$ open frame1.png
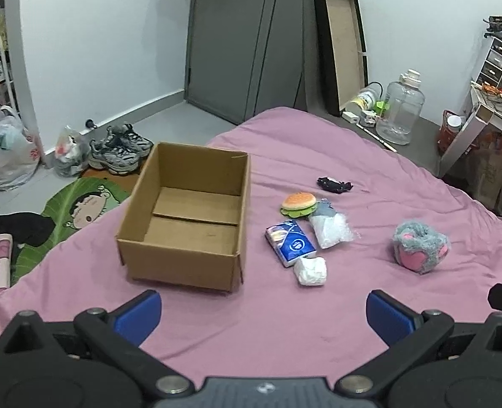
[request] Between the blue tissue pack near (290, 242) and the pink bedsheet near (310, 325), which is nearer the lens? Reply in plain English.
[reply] The pink bedsheet is nearer.
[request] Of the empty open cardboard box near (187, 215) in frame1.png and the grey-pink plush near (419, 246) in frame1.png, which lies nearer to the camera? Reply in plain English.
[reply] The grey-pink plush, it seems.
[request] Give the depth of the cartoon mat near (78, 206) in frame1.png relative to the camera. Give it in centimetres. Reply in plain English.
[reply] 105.6 centimeters from the camera.
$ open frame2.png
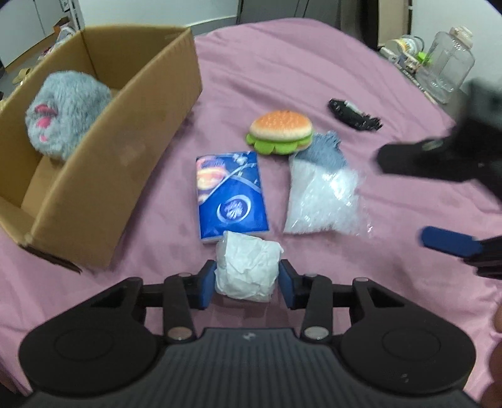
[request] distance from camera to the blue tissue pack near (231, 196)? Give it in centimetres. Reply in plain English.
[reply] I'd say 17.0 centimeters.
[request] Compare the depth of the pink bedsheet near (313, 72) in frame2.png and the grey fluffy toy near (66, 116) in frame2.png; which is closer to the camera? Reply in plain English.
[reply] the grey fluffy toy
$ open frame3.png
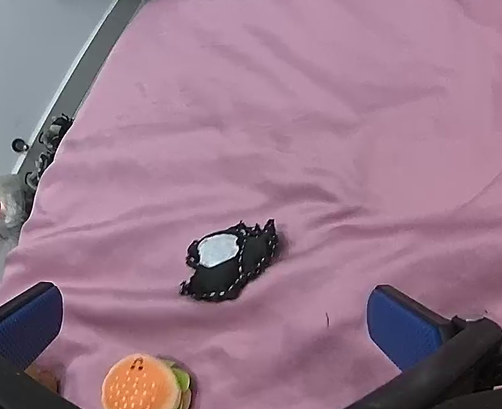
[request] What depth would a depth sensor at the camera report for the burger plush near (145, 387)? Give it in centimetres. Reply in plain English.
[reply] Depth: 26.1 centimeters.
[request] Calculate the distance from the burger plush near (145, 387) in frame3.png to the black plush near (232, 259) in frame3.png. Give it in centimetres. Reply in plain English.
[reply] Roughly 9.2 centimeters in a straight line.
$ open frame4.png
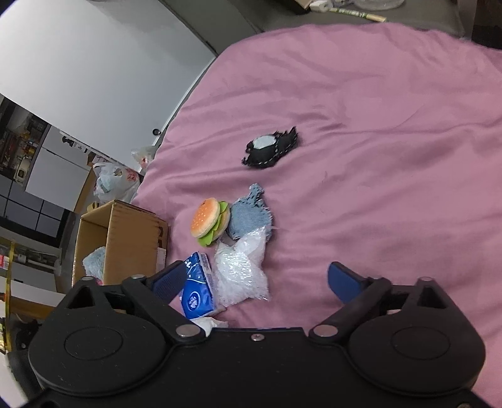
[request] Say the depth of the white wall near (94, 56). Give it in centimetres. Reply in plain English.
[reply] Roughly 77.8 centimeters from the viewpoint.
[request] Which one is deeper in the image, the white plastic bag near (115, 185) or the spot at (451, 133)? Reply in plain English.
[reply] The more distant is the white plastic bag near (115, 185).
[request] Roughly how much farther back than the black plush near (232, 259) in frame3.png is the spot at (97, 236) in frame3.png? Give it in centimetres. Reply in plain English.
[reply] Just about 8.8 centimeters.
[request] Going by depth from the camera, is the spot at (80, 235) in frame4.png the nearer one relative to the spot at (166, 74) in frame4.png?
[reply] yes
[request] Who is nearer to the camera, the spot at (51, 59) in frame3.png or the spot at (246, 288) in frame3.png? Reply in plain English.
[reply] That would be the spot at (246, 288) in frame3.png.
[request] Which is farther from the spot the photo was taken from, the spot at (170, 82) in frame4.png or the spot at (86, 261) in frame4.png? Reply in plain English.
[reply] The spot at (170, 82) in frame4.png.
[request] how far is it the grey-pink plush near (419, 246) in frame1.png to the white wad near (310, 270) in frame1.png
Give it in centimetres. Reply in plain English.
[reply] My estimate is 17.7 centimeters.
